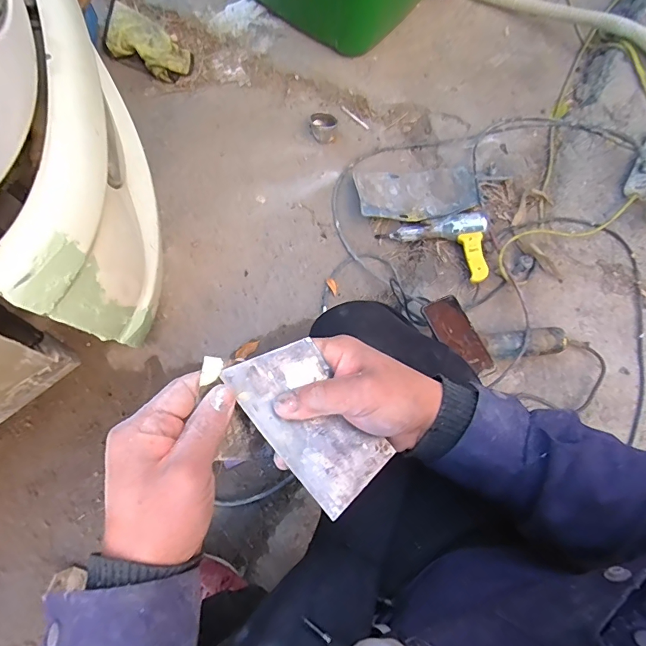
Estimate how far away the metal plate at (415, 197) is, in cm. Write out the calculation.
Edges: (358, 198), (478, 192)
True span: about 28.1 cm
Span in pixels = sqrt((478 - 358)^2 + (198 - 192)^2) = 120 px
Focal length: about 420 px
Distance = focal length * true span / span in pixels = 420 * 28.1 / 120 = 98.3 cm
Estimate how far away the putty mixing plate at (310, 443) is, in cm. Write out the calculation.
Edges: (237, 363), (347, 508)
True span: about 13.8 cm
Span in pixels = sqrt((347 - 237)^2 + (508 - 363)^2) = 182 px
Distance = focal length * true span / span in pixels = 420 * 13.8 / 182 = 31.8 cm
